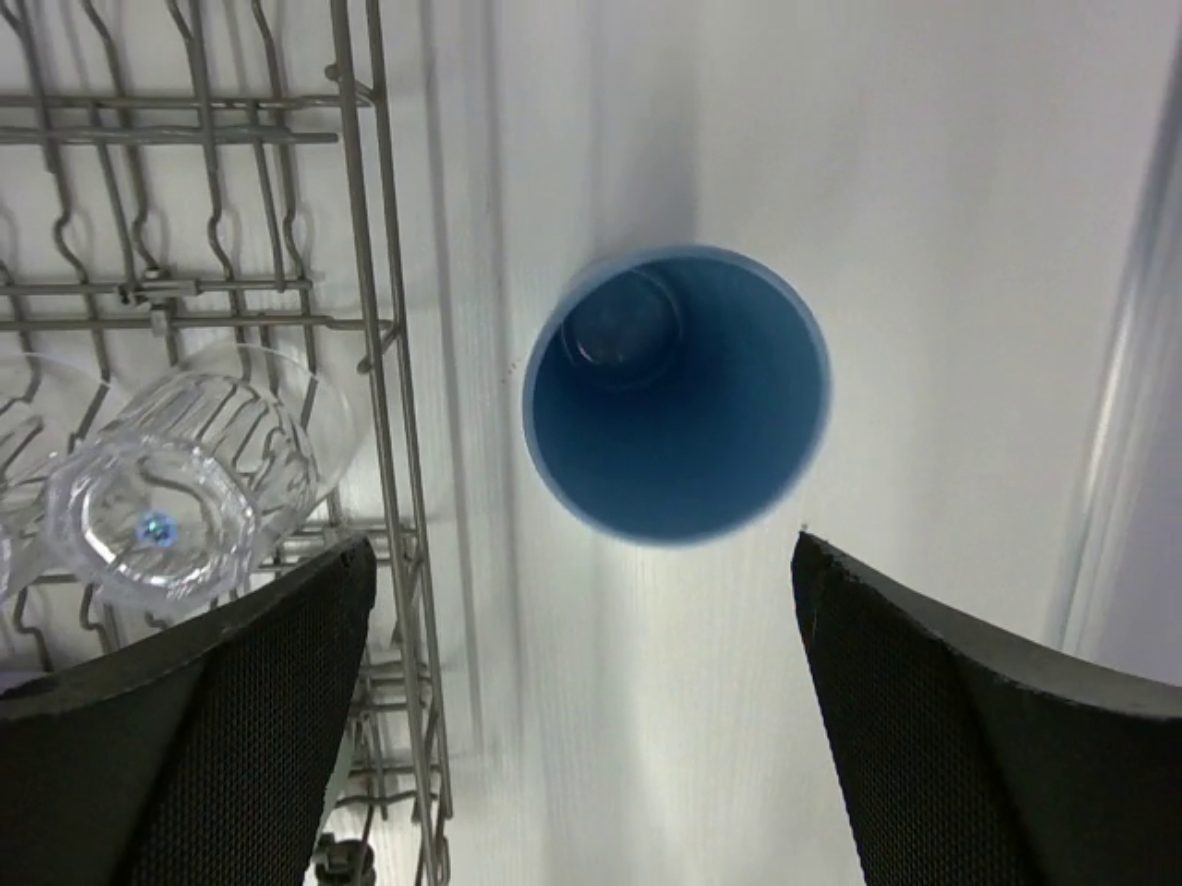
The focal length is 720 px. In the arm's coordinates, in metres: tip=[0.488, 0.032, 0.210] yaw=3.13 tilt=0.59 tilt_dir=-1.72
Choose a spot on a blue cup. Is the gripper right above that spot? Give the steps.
Blue cup: at (675, 407)
Going straight down, the gripper lands at: (558, 455)
Gap right in the picture ≈ 0.053 m
Gap up in the picture ≈ -0.006 m (measured in the arm's xy plane; from this camera angle, the point appears above the landing spot)
Picture right, in the arm's axes = (cos(yaw), sin(yaw)) = (cos(3.13), sin(3.13)) = (-1.000, 0.012)
Picture up, in the arm's axes = (-sin(yaw), cos(yaw)) = (-0.012, -1.000)
Move = gap right × picture right + gap up × picture up = 0.053 × (-1.000, 0.012) + (-0.006) × (-0.012, -1.000) = (-0.053, 0.007) m
Target = tip + move = (0.488, 0.032) + (-0.053, 0.007) = (0.435, 0.039) m
Distance to move = √((-0.053)² + 0.007²) = 0.053 m
Lined up (within 0.02 m)? 0.053 ≥ 0.02, so no
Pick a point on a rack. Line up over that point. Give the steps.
Rack: at (108, 294)
Going straight down, the gripper lands at: (558, 455)
Gap right in the picture ≈ -0.177 m
Gap up in the picture ≈ 0.040 m
Picture right, in the arm's axes = (cos(yaw), sin(yaw)) = (cos(3.13), sin(3.13)) = (-1.000, 0.012)
Picture up, in the arm's axes = (-sin(yaw), cos(yaw)) = (-0.012, -1.000)
Move = gap right × picture right + gap up × picture up = -0.177 × (-1.000, 0.012) + 0.040 × (-0.012, -1.000) = (0.177, -0.042) m
Target = tip + move = (0.488, 0.032) + (0.177, -0.042) = (0.665, -0.010) m
Distance to move = √(0.177² + (-0.042)²) = 0.182 m
Lined up before moving (within 0.02 m)? 0.182 ≥ 0.02, so no
